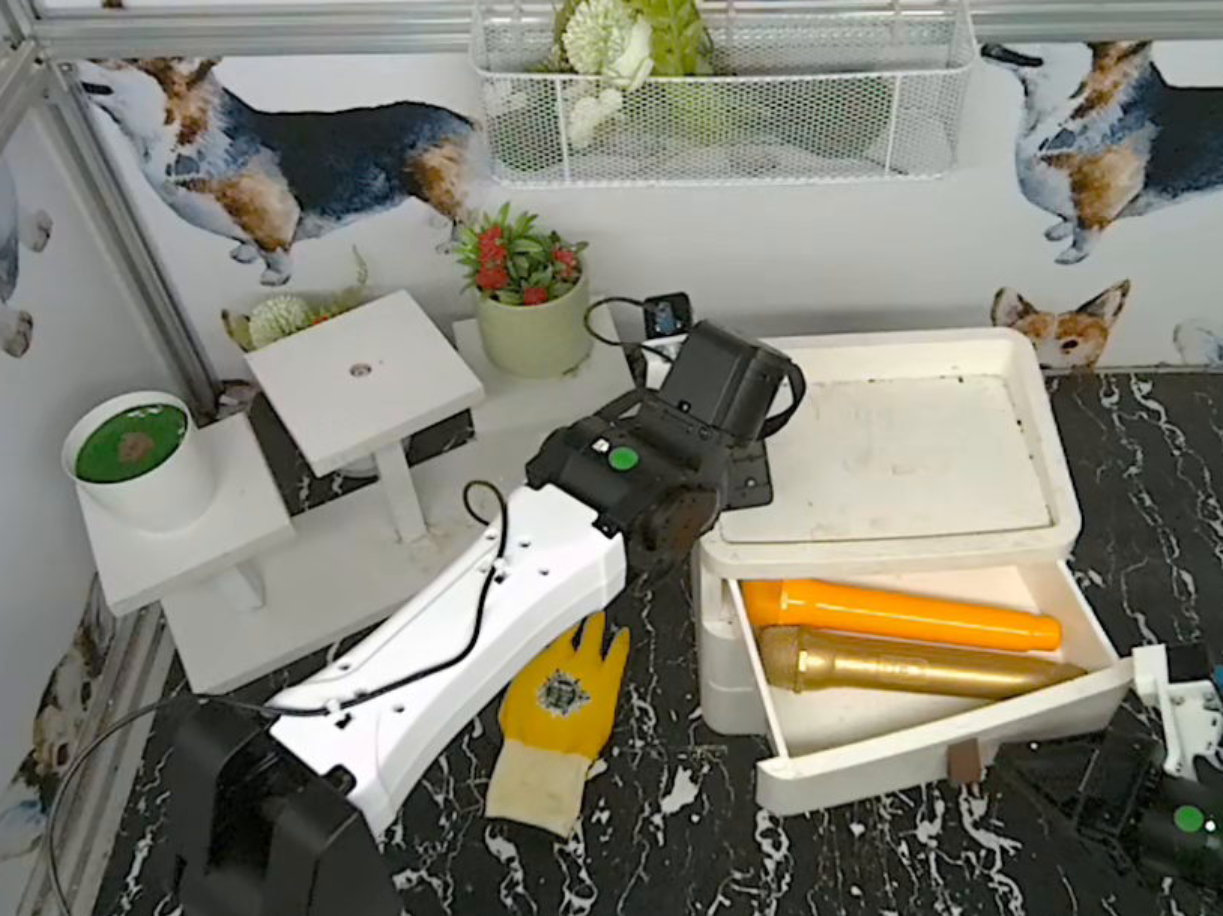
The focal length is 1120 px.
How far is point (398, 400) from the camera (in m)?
0.909
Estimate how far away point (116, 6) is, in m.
0.937
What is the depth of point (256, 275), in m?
1.158
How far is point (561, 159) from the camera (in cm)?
90.8
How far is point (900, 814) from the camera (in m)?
0.923
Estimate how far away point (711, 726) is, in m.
0.969
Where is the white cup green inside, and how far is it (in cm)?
(143, 455), 86.9 cm
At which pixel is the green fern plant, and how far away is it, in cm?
(649, 17), 82.4 cm
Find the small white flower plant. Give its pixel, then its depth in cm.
(274, 317), 106.9 cm
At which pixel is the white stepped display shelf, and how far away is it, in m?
(229, 584), 1.005 m
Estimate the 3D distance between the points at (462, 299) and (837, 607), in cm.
42.1
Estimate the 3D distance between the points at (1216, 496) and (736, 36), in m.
0.658
